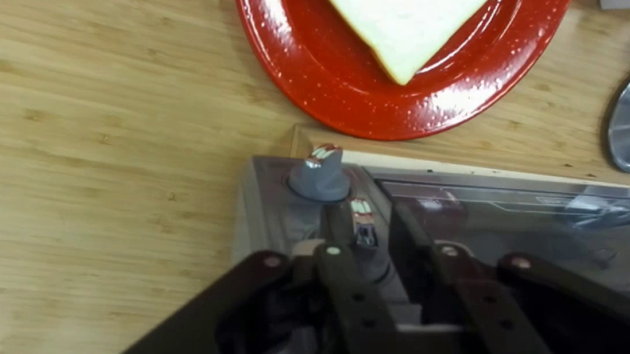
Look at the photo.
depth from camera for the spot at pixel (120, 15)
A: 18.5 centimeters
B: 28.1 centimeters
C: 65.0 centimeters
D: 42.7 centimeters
B: 28.1 centimeters

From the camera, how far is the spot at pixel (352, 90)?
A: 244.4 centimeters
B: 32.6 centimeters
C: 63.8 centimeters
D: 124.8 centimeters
B: 32.6 centimeters

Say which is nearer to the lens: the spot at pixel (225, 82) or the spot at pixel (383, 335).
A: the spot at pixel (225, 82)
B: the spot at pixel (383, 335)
B: the spot at pixel (383, 335)

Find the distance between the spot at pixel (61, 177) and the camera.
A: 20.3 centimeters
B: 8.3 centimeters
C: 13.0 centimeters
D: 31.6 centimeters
D: 31.6 centimeters

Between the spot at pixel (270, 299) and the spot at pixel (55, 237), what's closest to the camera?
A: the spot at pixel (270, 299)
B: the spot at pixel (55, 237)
A: the spot at pixel (270, 299)

